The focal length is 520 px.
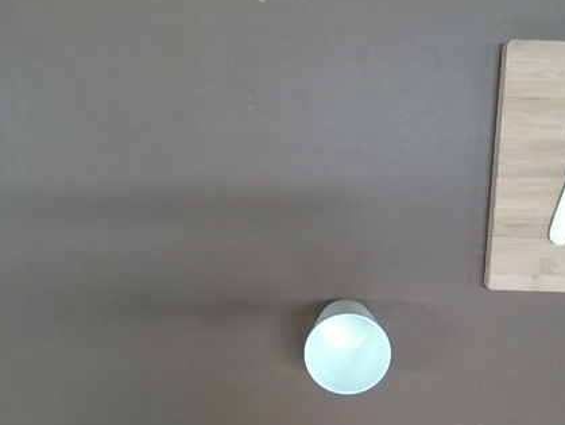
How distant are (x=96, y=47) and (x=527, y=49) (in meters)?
0.408

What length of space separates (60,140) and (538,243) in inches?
19.01

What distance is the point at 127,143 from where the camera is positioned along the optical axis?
21.02 inches

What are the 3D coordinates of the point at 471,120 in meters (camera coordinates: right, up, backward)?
(0.184, 0.090, -0.500)

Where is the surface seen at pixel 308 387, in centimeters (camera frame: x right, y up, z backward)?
(2.8, -18.7, -54.5)

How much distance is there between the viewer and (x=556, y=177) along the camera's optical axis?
1.600 ft

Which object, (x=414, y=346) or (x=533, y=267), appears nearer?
(x=533, y=267)

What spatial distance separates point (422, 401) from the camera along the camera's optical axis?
21.06 inches

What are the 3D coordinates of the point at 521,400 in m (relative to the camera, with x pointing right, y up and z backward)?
(0.257, -0.202, -0.524)

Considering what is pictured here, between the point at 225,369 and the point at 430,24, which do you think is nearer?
the point at 430,24

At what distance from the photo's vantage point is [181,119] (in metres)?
0.527

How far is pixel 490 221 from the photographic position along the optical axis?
503mm

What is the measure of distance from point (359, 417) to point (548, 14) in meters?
0.448

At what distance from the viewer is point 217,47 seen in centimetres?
51.6

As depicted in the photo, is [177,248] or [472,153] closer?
[472,153]

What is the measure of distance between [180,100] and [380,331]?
29.1 cm

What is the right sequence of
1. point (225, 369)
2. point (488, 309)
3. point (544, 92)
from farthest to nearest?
point (225, 369) → point (488, 309) → point (544, 92)

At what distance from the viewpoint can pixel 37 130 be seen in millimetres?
541

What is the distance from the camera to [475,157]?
0.503 meters

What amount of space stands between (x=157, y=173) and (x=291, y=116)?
0.144 metres

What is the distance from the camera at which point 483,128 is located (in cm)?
49.9

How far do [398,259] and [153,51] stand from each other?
311mm

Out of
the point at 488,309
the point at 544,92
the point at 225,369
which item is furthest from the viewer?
the point at 225,369
